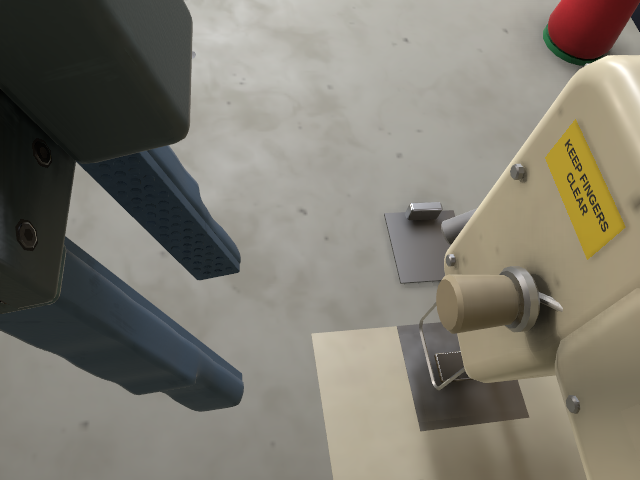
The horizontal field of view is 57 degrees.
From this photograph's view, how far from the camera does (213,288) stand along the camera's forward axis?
1.195 ft

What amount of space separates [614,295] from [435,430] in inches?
7.63

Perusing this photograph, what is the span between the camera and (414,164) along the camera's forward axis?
1.446 ft

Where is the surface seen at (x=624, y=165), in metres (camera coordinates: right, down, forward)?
(0.086, -0.021, 0.167)

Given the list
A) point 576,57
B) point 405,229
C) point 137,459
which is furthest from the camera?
point 576,57

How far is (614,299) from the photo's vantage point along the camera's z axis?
0.175m

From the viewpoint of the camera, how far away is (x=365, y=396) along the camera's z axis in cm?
34.6

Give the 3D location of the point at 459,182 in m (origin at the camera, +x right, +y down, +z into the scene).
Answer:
(0.104, -0.043, 0.439)

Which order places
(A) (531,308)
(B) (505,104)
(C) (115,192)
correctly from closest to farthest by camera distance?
(C) (115,192), (A) (531,308), (B) (505,104)

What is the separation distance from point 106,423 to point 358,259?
0.181m

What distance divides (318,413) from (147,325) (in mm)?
219

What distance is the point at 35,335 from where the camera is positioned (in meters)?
0.118

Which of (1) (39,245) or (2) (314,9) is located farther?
(2) (314,9)

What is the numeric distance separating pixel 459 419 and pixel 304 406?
92mm

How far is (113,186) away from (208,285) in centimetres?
20.6

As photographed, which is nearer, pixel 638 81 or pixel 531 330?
pixel 638 81

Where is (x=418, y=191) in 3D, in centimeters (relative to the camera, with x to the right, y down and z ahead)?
(7.2, -3.5, 42.8)

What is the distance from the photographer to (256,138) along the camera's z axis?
429 mm

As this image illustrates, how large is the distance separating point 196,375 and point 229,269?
58 mm

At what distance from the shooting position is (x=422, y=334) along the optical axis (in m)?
0.338

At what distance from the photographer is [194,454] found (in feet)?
1.033

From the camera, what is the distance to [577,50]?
1.692 ft
